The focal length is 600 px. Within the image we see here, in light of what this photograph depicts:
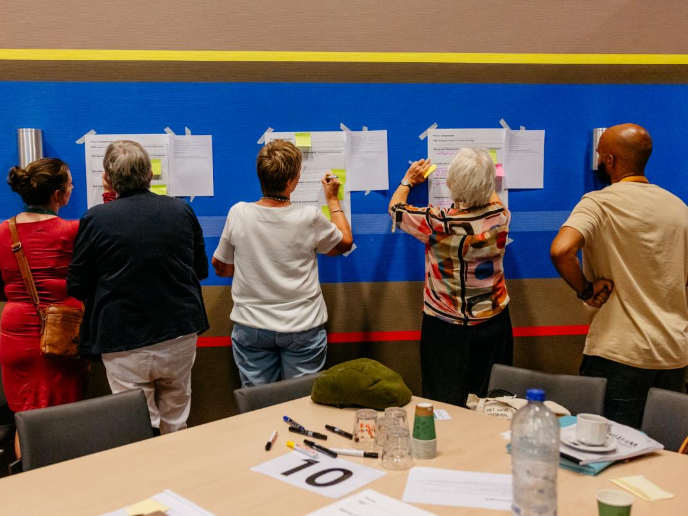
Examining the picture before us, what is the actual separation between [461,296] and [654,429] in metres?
0.96

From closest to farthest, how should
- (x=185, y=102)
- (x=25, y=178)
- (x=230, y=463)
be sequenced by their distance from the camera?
(x=230, y=463)
(x=25, y=178)
(x=185, y=102)

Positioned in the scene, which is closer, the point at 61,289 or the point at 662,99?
the point at 61,289

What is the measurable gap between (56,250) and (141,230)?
49 centimetres

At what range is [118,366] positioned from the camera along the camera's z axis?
2.54m

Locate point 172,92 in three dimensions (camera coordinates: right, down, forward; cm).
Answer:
(-94, -91, 329)

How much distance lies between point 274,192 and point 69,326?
3.50ft

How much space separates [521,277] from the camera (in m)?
3.57

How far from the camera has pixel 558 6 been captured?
11.4ft

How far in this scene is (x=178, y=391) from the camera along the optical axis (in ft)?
9.08

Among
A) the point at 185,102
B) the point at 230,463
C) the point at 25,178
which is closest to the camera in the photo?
the point at 230,463

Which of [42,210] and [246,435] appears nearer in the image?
[246,435]

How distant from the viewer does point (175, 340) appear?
2617mm

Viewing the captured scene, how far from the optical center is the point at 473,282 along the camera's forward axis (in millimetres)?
2779

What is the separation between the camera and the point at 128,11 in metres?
3.18

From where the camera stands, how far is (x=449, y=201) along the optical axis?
3531mm

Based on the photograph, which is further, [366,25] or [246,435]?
[366,25]

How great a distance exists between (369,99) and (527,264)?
1347 mm

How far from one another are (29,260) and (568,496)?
2.30 meters

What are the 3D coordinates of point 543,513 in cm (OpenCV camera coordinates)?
(41, 53, 123)

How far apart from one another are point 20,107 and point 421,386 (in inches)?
107

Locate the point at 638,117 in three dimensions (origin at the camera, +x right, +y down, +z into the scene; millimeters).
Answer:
(1772, -848, 3611)

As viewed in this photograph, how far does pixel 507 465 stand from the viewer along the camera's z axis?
5.44ft
